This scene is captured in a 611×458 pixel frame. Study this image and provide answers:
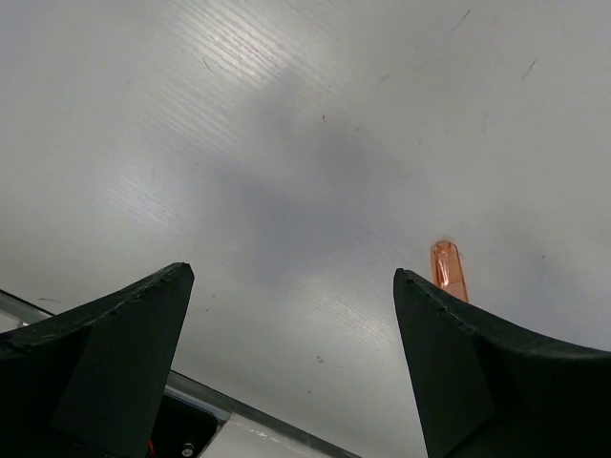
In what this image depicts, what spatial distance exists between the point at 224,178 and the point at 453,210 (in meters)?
0.187

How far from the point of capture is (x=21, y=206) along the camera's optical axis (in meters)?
0.284

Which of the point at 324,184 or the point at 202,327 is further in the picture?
the point at 202,327

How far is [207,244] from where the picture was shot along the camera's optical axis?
0.305m

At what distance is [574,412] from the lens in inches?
2.14

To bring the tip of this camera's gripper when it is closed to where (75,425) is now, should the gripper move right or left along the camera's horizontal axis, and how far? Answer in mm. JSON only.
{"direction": "left", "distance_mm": 42}

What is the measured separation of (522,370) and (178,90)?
0.268 metres

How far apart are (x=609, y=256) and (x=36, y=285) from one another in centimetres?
49.9

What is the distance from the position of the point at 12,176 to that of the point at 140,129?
0.341 ft

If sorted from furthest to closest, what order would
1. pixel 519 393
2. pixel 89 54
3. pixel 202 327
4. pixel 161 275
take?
pixel 202 327 > pixel 89 54 > pixel 161 275 > pixel 519 393

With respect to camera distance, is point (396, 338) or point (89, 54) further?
point (396, 338)

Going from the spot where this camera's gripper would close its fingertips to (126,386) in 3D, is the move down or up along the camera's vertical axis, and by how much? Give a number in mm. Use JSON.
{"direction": "down", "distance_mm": 24}

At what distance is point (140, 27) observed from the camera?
248 mm

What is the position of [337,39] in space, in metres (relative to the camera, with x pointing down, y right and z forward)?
(-0.134, 0.022, 0.259)

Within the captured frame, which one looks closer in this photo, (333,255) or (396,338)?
(333,255)

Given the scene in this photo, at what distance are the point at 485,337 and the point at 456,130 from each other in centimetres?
24.3

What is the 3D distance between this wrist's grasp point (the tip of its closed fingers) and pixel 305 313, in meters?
0.193

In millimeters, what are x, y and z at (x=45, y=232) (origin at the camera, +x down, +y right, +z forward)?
(0, -205, 292)

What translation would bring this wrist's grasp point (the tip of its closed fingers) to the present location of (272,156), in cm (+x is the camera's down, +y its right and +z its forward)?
(-7.4, -1.9, 13.4)

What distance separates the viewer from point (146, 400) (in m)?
0.111

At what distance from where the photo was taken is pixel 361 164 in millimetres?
291

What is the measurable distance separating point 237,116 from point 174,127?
4.7 centimetres

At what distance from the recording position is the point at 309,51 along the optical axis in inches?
10.23

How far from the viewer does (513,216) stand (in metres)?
0.314

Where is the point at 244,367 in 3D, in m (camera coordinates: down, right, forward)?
(0.127, -0.057, 0.351)

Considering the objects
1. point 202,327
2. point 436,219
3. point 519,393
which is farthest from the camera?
point 202,327

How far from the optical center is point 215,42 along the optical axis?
0.834 feet
